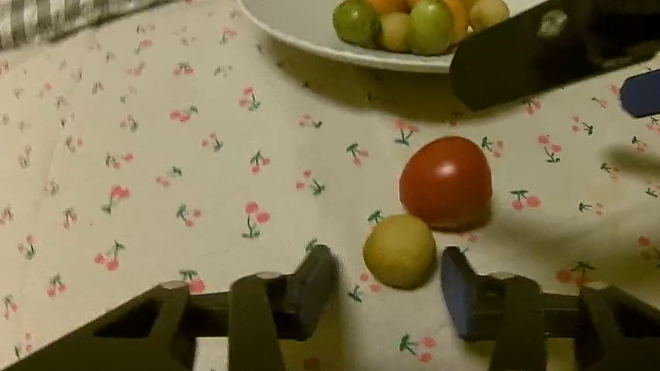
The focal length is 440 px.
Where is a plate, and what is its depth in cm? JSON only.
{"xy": [287, 6], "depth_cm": 27.2}
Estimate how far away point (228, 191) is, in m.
0.20
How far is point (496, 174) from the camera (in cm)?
20.9
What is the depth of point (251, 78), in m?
0.25
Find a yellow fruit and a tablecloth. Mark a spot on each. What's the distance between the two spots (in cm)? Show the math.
Yellow fruit: pixel (400, 251), depth: about 15.4 cm
Tablecloth: pixel (98, 170), depth: about 20.2 cm
Gap across the image: about 16.4 cm
Depth gap = 20.2 - 15.4 = 4.8 cm
Distance = sqrt(gap across the image^2 + depth gap^2) = sqrt(16.4^2 + 4.8^2) = 17.1 cm
